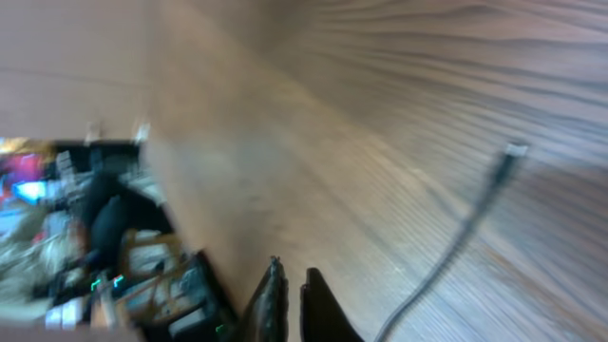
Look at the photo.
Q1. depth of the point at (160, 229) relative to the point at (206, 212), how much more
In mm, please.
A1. The point at (160, 229) sits 1598 mm further back.

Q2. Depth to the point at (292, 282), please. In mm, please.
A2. Looks like 380 mm.

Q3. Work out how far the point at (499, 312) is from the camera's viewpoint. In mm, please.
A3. 209 mm.

